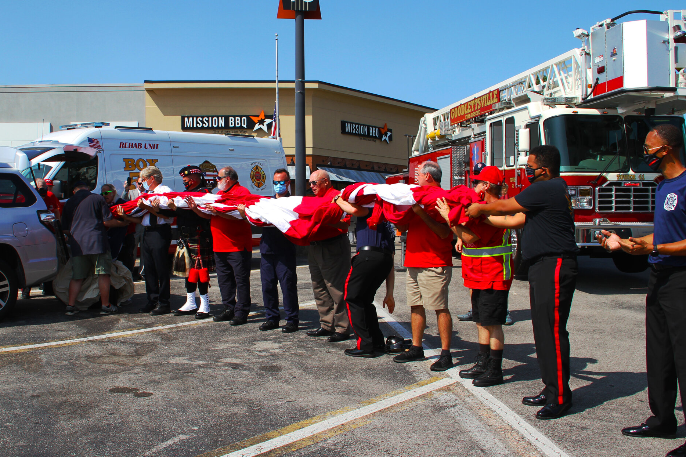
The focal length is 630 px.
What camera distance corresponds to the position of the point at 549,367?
15.5 feet

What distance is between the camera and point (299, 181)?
1346cm

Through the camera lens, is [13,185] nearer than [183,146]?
Yes

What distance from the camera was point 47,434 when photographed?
13.4 ft

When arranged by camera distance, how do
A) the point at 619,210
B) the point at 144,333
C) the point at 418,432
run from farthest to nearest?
1. the point at 619,210
2. the point at 144,333
3. the point at 418,432

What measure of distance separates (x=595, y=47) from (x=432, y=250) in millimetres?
6504

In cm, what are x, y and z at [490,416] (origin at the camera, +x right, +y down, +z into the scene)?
(105, 134, 468)

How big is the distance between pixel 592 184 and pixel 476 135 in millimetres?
3647

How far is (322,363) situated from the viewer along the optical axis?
6.06 meters

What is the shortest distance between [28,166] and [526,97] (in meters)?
9.51

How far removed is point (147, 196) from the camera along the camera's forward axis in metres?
8.00

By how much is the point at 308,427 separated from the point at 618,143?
8417 millimetres

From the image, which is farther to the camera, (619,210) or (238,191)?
(619,210)

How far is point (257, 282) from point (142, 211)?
3.63 metres

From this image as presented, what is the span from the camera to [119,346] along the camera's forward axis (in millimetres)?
6516

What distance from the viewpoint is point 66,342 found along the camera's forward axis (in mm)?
6644

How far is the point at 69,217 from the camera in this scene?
8.13 meters

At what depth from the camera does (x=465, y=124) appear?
14.4 metres

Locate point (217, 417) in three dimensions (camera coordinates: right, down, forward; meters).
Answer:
(-0.89, 1.34, 4.50)

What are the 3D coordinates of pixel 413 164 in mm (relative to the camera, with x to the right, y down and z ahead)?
(1926, -1779, 17532)

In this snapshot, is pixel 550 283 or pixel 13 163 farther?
pixel 13 163

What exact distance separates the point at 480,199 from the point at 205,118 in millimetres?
26309

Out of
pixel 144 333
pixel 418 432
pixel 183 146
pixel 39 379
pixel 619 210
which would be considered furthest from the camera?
pixel 183 146
